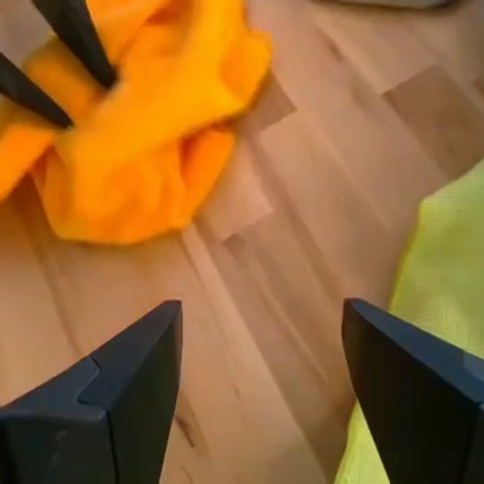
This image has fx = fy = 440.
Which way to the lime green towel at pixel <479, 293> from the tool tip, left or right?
Going by the photo, right.
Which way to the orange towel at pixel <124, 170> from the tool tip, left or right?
Going by the photo, left.
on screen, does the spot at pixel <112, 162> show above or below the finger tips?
The spot at pixel <112, 162> appears above the finger tips in the picture.
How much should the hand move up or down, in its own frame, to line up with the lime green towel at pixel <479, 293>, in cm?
Go 4cm down.
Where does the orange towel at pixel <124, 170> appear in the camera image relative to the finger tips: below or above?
The orange towel at pixel <124, 170> appears above the finger tips in the camera image.
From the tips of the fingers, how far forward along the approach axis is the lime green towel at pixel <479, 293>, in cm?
Approx. 9cm.
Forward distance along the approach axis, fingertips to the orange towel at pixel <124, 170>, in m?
Still 0.15m.
